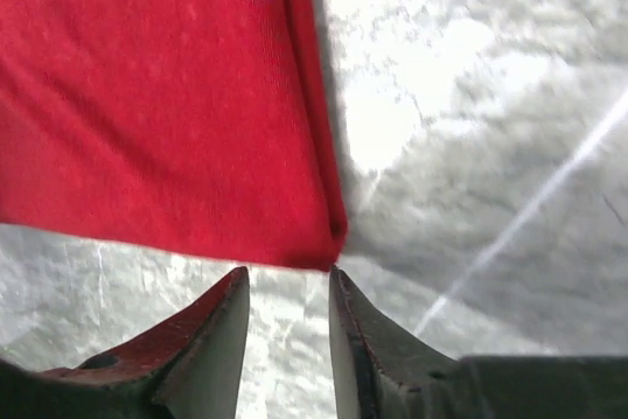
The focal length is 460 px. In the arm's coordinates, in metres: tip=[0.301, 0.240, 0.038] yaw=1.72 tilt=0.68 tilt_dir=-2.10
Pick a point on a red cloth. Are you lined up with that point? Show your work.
Red cloth: pixel (119, 91)
Where the gripper would land if lowered vertically: (313, 257)
Offset right in the picture ≈ -0.081 m
Offset up in the picture ≈ 0.051 m
Picture right, in the arm's axes = (cos(yaw), sin(yaw)) = (cos(1.72), sin(1.72)) = (-0.149, 0.989)
Picture up, in the arm's axes = (-sin(yaw), cos(yaw)) = (-0.989, -0.149)
Move = offset right × picture right + offset up × picture up = -0.081 × (-0.149, 0.989) + 0.051 × (-0.989, -0.149) = (-0.038, -0.088) m
Target = tip + move = (0.301, 0.240) + (-0.038, -0.088) = (0.263, 0.152) m
Length of the move = √((-0.038)² + (-0.088)²) = 0.096 m
Lined up (within 0.02 m)? 0.096 ≥ 0.02, so no
